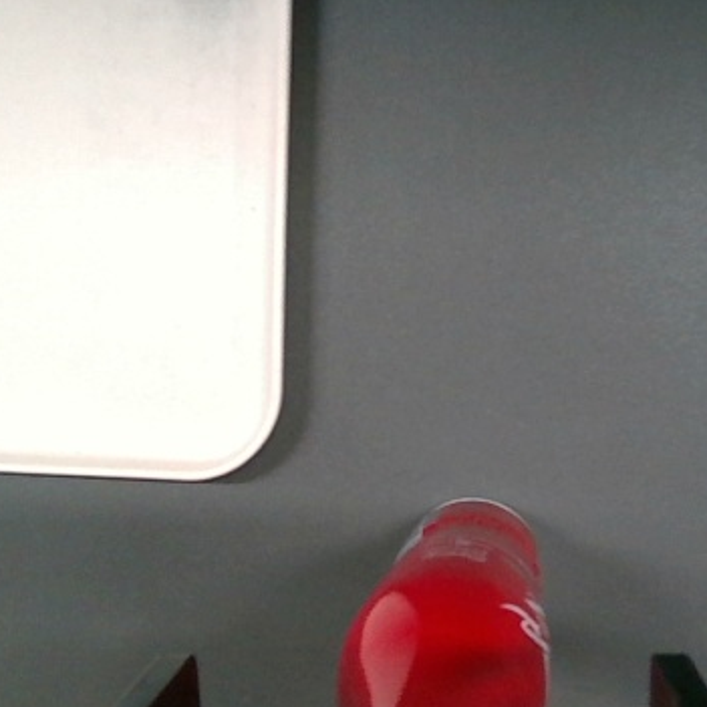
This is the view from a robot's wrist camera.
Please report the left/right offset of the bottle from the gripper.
right: 0.5 cm
